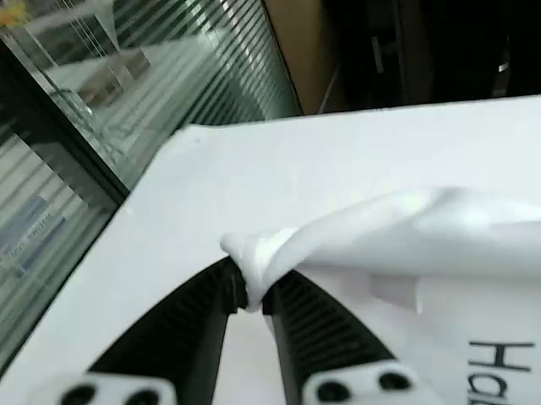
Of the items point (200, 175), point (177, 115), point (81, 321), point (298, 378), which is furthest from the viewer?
point (177, 115)

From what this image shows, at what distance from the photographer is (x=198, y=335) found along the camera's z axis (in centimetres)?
9.1

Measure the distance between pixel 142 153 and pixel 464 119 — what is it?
63.5 centimetres

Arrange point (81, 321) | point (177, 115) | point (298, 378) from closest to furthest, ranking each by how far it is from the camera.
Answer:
1. point (298, 378)
2. point (81, 321)
3. point (177, 115)

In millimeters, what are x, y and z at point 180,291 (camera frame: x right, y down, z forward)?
(-25, 25, 108)

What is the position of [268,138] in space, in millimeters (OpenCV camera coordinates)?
(-3, -106, 631)

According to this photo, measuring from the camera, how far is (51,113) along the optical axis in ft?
2.087

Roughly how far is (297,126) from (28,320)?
0.545 meters

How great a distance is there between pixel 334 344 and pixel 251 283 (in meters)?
0.041

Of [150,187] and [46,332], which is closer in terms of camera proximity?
[46,332]

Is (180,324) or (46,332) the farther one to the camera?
(46,332)

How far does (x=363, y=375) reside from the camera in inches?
2.98

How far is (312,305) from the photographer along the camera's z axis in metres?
0.104

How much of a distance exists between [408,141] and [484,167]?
0.103 m

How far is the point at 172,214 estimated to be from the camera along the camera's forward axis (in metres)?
0.580

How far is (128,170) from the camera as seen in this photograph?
0.805 m

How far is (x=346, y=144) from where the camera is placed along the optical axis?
1.825 feet

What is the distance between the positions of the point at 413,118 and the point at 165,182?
0.403 metres

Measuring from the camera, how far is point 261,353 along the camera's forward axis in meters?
0.384

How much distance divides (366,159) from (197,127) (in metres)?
0.355

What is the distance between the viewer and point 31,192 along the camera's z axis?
63.6cm

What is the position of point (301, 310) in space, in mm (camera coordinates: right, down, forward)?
(8, 29, 103)
